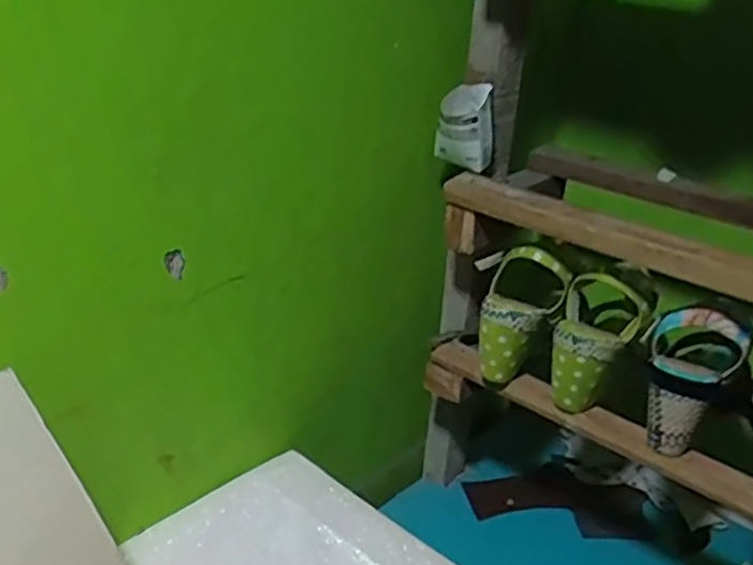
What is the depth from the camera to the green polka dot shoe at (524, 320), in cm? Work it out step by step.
Opposite edges: (549, 252), (483, 379)
Actual span parallel to the image plane ~ 14.7 cm
Apparent span = sqrt((549 - 483)**2 + (379 - 252)**2) = 143 px
Focal length ~ 760 px
Depth = focal length * actual span / apparent span = 760 * 14.7 / 143 = 78.1 cm
